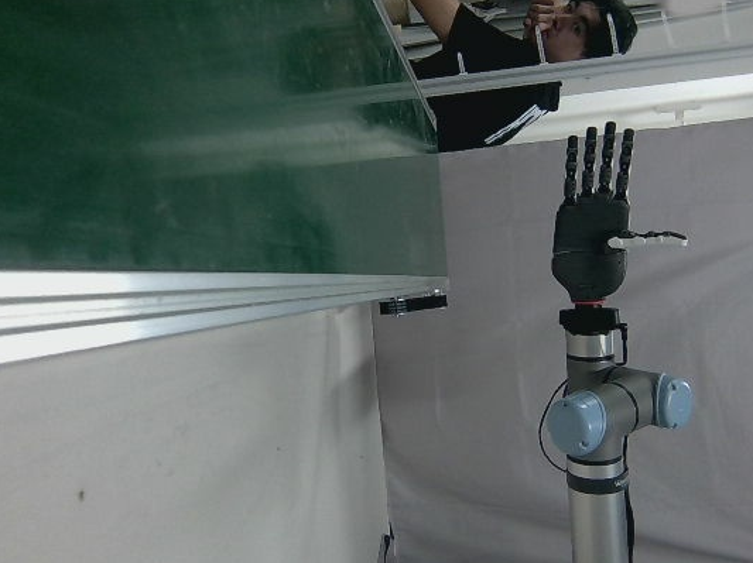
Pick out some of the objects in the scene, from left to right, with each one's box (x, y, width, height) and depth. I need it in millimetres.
1. black plastic part: [559, 306, 61, 30], 973 mm
2. black plastic part: [567, 470, 62, 25], 864 mm

